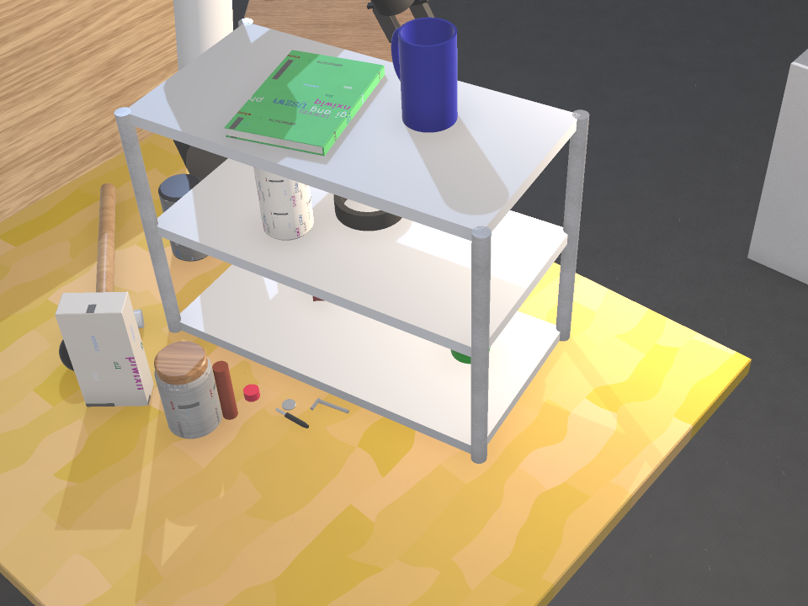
What's the depth of point 183,106 in this frame, in feet? No need to be exact.
4ft or so.

How far off is the cylinder @ 225,390 from whoever took this picture, in feet? No need to be exact.
Somewhere near 5ft.

how far is it the box @ 105,348 to the mug @ 427,73
In feet, please. No need to be exact.
They're about 2ft apart.

Calculate the distance from the cylinder @ 225,390 to point 183,106. In feet, please. No need to be exact.
1ft

closer one? the mug @ 427,73 / the plug @ 293,418
The mug is the nearer one.

From where this photo was taken, how far away is the box @ 105,348, in feet? No need to be exact.
Roughly 5ft.

Find the real distance, not the image one, between point 369,190 and point 364,359. In feet, please. No need to be exact.
About 1ft, straight-line.

Calculate the distance from point 365,298 to point 748,560. In feet, please. No need to be exact.
About 4ft apart.

